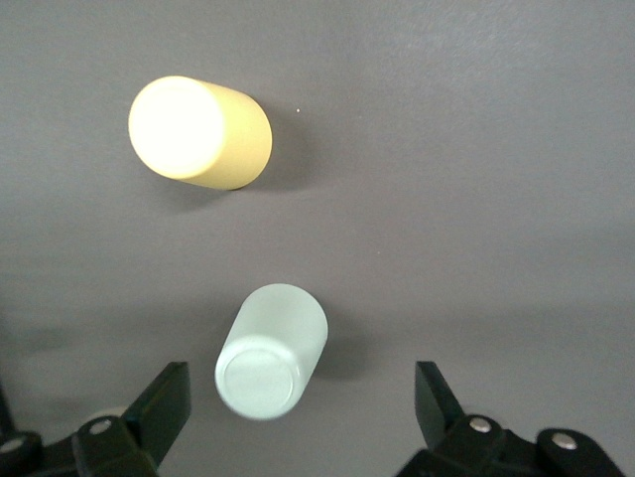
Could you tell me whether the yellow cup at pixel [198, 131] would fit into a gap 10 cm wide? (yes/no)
Yes.
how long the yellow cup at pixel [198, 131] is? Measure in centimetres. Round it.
10 cm.
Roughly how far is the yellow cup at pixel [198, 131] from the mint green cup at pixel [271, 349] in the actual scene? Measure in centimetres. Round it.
13 cm.
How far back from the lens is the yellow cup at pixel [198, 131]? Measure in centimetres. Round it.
21 cm.
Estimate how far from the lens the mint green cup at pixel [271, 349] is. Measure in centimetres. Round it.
22 cm.
